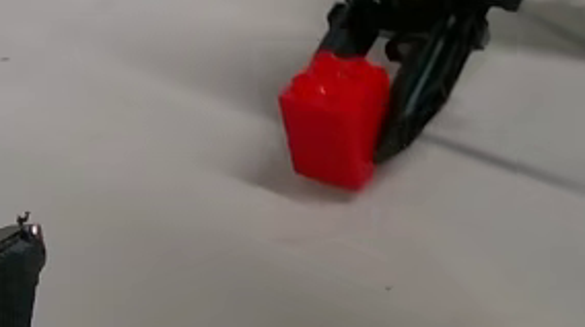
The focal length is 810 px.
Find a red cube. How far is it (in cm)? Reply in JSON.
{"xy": [332, 120], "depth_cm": 29.3}
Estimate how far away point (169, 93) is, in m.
0.381
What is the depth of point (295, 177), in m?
0.325
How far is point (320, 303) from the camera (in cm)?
27.0
